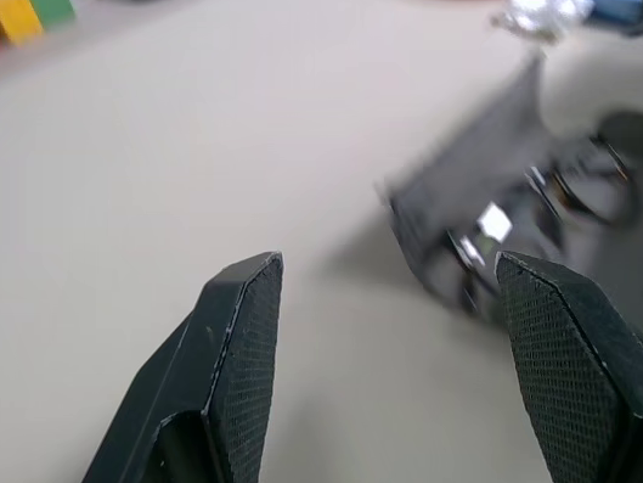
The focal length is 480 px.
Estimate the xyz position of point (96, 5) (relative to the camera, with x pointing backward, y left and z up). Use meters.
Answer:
(-0.547, 0.257, 0.270)

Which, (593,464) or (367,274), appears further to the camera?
(367,274)

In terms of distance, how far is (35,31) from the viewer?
0.487 m

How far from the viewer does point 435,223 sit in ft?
0.701

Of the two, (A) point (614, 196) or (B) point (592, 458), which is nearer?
(B) point (592, 458)

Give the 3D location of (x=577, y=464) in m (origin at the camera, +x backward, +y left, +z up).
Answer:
(-0.067, -0.037, -0.032)

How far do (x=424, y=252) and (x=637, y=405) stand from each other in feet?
0.495

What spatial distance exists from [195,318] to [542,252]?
0.178 m

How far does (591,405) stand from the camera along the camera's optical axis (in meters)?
0.063

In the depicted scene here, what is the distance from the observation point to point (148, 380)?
6.5 cm

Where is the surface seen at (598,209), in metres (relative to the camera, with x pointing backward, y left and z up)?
(-0.221, -0.132, 0.015)

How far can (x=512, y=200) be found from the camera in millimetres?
232

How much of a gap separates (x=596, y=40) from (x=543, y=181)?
8.53 inches

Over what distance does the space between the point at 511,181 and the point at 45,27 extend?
49.5cm

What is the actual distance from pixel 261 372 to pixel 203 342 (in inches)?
0.65

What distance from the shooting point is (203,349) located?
2.64 inches

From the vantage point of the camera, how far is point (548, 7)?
38.6 centimetres

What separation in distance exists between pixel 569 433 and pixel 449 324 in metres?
0.119

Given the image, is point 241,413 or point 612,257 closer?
point 241,413

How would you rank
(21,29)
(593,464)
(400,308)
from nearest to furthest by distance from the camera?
(593,464) → (400,308) → (21,29)

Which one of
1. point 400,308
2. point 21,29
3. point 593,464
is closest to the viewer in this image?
point 593,464

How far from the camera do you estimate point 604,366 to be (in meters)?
0.061

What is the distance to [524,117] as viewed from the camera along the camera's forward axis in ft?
0.874
